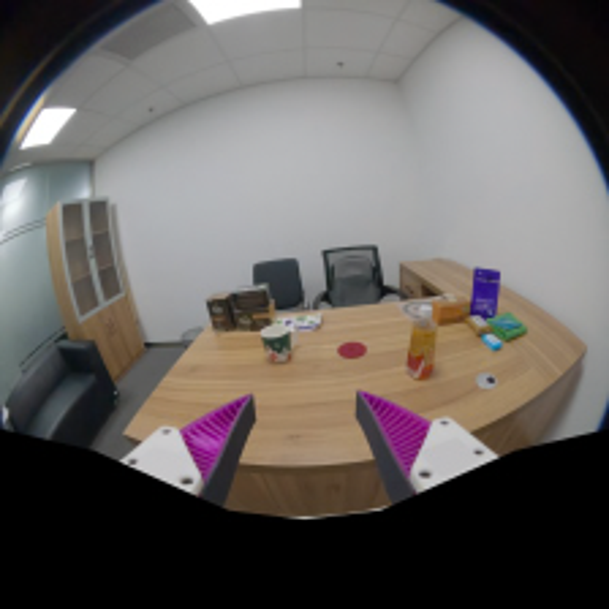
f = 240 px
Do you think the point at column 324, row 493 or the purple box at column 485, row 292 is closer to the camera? purple box at column 485, row 292
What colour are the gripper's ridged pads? Magenta
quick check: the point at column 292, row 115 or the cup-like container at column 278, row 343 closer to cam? cup-like container at column 278, row 343
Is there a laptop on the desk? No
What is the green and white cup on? The green and white cup is on the wooden desk.
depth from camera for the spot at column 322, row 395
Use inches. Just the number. 21.2
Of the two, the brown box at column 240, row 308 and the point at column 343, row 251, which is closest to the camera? brown box at column 240, row 308
